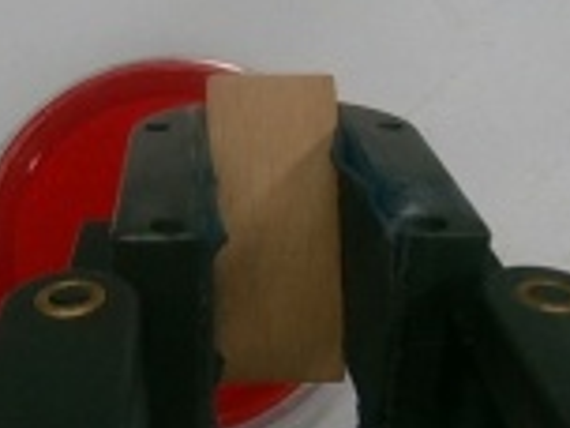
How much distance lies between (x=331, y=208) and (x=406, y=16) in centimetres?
10.0

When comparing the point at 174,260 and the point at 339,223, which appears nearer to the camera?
the point at 174,260

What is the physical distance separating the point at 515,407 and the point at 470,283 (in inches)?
0.62

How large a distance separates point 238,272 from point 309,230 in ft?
0.034

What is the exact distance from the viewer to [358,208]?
9.6 centimetres

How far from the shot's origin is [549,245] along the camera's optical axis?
17.7 centimetres

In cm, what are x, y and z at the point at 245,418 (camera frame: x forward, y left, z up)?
(14.9, 0.8, -3.8)

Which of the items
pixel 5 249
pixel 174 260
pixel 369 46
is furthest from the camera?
pixel 369 46

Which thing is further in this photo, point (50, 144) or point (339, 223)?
point (50, 144)

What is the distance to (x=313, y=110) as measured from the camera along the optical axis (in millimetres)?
107

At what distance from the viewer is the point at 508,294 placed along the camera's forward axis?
0.081 metres

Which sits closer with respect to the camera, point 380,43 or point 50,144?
point 50,144

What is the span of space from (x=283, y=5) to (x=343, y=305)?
107 mm

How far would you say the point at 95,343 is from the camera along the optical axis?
7.0 cm

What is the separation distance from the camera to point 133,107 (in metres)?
0.168

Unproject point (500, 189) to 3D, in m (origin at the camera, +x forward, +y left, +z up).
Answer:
(0.180, -0.046, 0.005)

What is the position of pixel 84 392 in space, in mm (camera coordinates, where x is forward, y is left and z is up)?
(64, 16, -14)

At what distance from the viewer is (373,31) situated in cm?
19.0

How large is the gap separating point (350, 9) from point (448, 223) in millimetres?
116

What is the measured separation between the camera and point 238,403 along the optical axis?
5.87 inches

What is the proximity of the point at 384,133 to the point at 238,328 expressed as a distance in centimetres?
3.1

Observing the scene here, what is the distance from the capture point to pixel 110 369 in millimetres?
67

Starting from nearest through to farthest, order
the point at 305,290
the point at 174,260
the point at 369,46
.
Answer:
the point at 174,260 → the point at 305,290 → the point at 369,46
